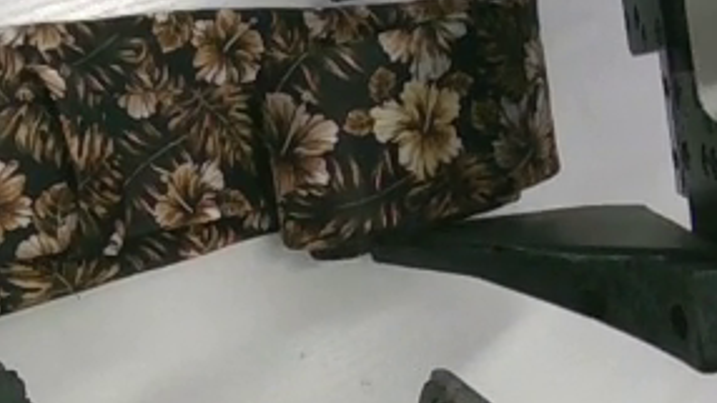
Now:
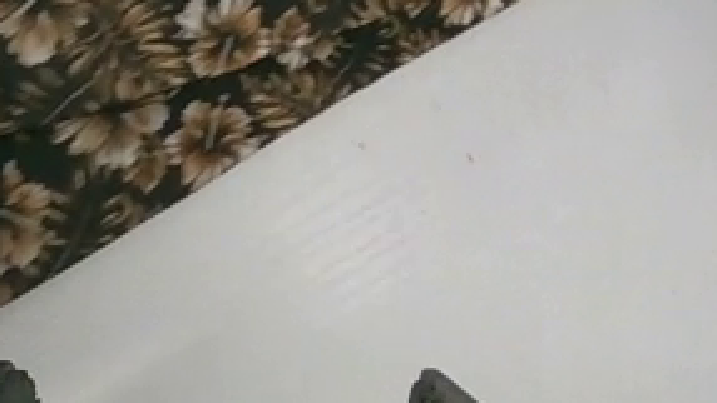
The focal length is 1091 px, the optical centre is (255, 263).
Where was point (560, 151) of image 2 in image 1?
hidden
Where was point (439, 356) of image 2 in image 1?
[431, 321]
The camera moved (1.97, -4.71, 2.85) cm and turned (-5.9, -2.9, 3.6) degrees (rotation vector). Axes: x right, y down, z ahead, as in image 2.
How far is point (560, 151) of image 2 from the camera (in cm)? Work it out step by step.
Same point in image 1: hidden, so can't triangulate
Depth ≈ 33.8 cm
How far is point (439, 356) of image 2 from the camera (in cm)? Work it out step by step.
Same point in image 1: (431, 321)
Lens distortion: small
With the camera's turn undone = (431, 321) rotated by (5.9, 2.9, -3.6) degrees = (488, 196)
Disparity in y = 196 - 356 = -160 px
Pixels from centre = 196 - 263 = -67 px
Depth = (focal length × move down - pixels from centre × move ahead) / disparity = (1091 × (-4.71) - (-67) × 2.85) / (-160) = (-5138.61 - (-190.95)) / (-160) = -4947.66 / (-160) = 30.9 cm
